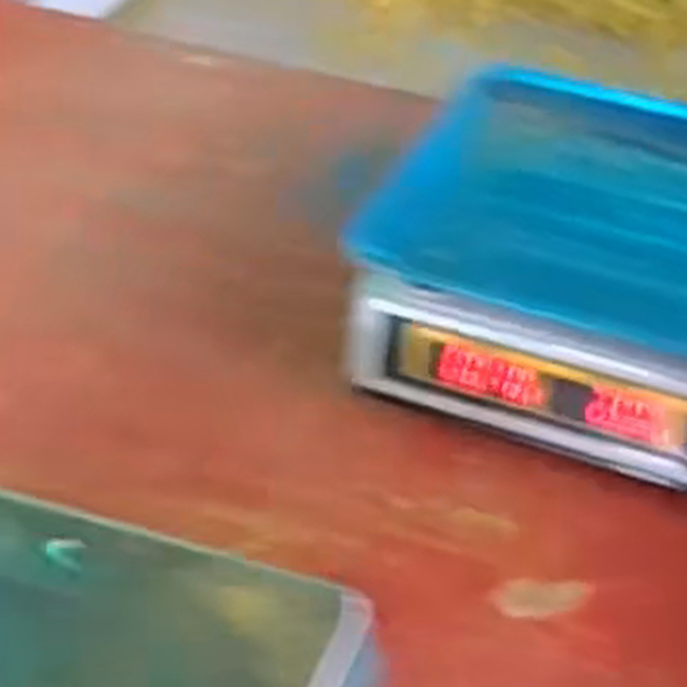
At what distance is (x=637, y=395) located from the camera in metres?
0.64

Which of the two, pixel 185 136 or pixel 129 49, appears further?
pixel 129 49

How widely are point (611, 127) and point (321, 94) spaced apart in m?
0.33

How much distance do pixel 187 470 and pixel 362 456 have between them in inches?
3.93

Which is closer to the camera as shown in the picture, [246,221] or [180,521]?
[180,521]

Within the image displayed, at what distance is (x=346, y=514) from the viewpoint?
656 mm

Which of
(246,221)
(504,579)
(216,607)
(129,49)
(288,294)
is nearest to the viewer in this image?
(216,607)

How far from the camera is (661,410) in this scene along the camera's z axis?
63.6cm

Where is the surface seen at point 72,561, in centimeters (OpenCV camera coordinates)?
(-11.5, 9.3, 51.9)

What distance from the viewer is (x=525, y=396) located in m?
0.66

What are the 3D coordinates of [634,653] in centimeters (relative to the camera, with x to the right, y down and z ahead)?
(14.9, 15.8, 60.3)

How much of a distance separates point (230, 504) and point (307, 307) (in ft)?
0.55

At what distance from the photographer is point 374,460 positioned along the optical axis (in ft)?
2.22

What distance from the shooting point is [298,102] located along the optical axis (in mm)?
1006

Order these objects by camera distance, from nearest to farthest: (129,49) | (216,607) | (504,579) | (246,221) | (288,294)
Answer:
(216,607) < (504,579) < (288,294) < (246,221) < (129,49)

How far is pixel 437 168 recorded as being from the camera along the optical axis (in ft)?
2.33

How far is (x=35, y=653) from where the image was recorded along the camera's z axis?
48.4 centimetres

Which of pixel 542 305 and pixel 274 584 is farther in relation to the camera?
pixel 542 305

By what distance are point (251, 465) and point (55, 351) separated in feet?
0.59

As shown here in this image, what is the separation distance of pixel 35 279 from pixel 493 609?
41.6 centimetres

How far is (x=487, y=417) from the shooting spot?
67.8 cm

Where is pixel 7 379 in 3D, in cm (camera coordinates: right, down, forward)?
(-21.0, 2.3, 76.9)

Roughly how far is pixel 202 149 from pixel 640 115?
1.176 ft
